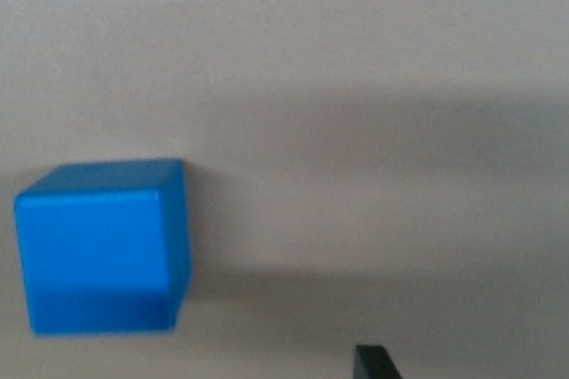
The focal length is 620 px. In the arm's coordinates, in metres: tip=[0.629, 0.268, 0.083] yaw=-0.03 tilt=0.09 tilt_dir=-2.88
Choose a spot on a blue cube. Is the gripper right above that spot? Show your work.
Blue cube: at (104, 246)
Spot straight below the gripper: (208, 254)
Error right in the image ≈ -0.031 m
Error up in the image ≈ 0.018 m
Image right, in the arm's axes = (cos(yaw), sin(yaw)) = (cos(-0.03), sin(-0.03)) = (1.000, -0.030)
Image up, in the arm's axes = (-sin(yaw), cos(yaw)) = (0.030, 1.000)
Move = error right × image right + error up × image up = -0.031 × (1.000, -0.030) + 0.018 × (0.030, 1.000) = (-0.030, 0.019) m
Target = tip + move = (0.629, 0.268) + (-0.030, 0.019) = (0.599, 0.287) m
Distance to move = √((-0.030)² + 0.019²) = 0.036 m
Lined up (within 0.02 m)? 0.036 ≥ 0.02, so no
